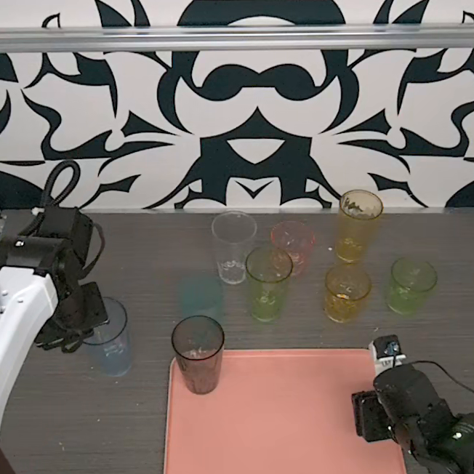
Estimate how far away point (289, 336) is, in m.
1.05
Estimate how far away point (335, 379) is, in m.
0.98
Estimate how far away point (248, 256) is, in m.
0.98
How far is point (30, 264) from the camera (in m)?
0.57
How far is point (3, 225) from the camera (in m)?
1.24
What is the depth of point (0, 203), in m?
1.27
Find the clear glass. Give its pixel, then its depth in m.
(233, 243), 1.045 m
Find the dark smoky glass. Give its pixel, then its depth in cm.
(198, 342), 87.6 cm
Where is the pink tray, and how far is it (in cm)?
(277, 427), 93.6 cm
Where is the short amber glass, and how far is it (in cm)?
(343, 282), 101.2 cm
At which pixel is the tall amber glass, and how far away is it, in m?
(359, 214), 1.136 m
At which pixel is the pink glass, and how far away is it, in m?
(297, 248), 1.160 m
